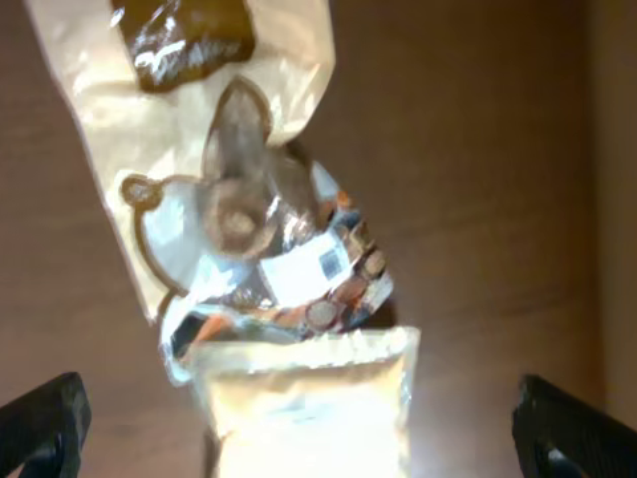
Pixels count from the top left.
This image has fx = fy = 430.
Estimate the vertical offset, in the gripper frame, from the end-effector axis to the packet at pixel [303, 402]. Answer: down by 138 millimetres
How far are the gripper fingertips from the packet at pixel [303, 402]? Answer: 192 millimetres
